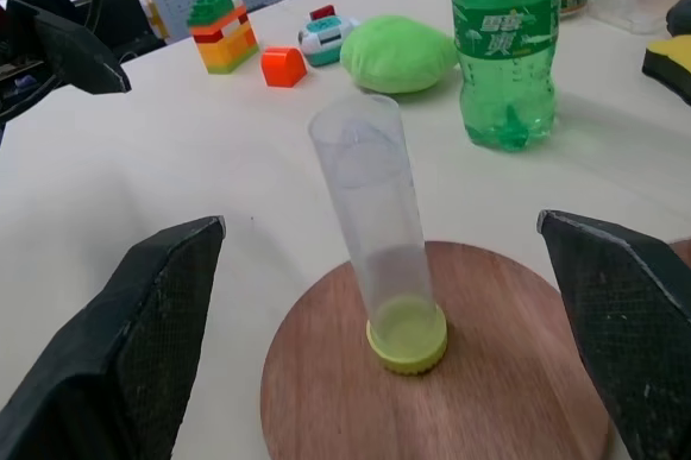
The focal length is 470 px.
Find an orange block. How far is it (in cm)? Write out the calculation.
Pixel: (284, 68)
Edge pixels: (262, 67), (306, 67)
Size in pixels = 306 − 262 = 44 px
Actual size ≈ 4.8 cm
Distance = focal length × actual size ÷ size in pixels = 470 × 4.8 ÷ 44 = 51.3 cm
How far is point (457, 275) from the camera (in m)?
0.231
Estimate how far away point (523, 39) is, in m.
0.281
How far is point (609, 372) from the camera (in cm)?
7.6
